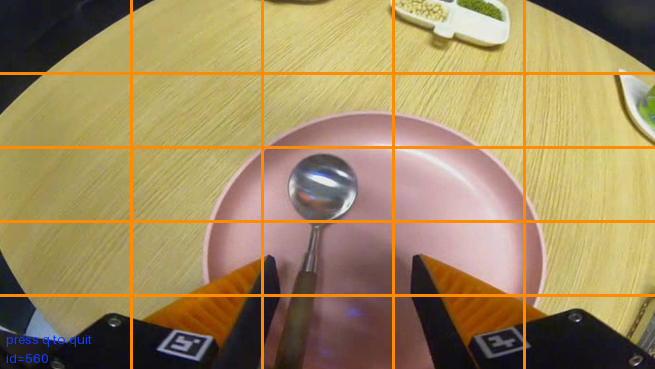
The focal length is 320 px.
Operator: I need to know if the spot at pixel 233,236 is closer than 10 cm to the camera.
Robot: No
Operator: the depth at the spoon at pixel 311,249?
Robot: ~19.1 cm
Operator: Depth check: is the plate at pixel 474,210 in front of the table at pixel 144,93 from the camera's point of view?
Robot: Yes
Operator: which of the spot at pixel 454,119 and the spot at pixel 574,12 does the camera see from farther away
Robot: The spot at pixel 574,12
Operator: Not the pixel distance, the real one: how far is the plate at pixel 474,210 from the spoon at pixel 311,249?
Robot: ~11.8 cm
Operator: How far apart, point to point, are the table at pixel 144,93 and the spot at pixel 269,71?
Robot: ~13.4 cm
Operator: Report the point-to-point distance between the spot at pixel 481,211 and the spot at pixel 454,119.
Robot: ~10.9 cm
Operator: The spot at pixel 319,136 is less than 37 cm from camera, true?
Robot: Yes
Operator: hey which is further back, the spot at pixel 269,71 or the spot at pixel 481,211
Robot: The spot at pixel 269,71
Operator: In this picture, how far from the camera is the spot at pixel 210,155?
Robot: ~24.2 cm
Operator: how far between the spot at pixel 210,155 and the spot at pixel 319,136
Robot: ~9.2 cm
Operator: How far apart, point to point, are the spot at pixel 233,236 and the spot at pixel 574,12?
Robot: ~77.1 cm
